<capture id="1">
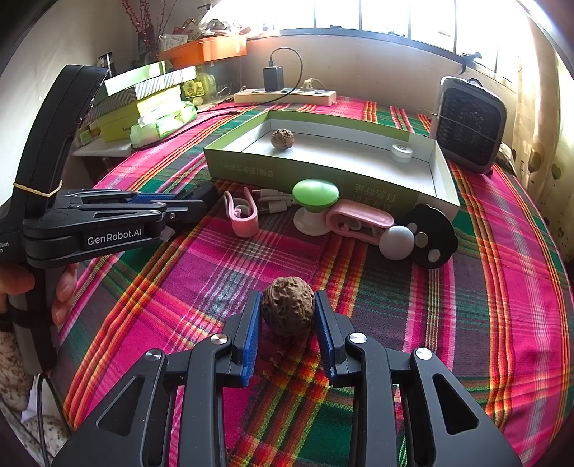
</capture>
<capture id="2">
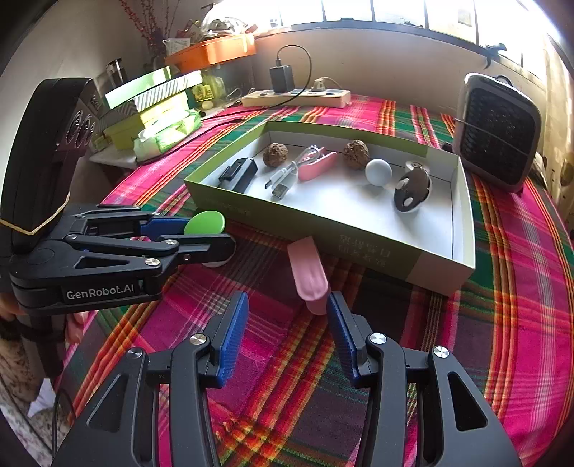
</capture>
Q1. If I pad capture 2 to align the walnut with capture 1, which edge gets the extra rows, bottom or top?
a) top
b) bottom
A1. a

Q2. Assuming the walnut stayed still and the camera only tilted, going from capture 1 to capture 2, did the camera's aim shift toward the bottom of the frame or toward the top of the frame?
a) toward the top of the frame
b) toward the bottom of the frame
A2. b

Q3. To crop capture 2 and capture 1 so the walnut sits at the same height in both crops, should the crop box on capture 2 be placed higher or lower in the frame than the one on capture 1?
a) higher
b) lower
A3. a

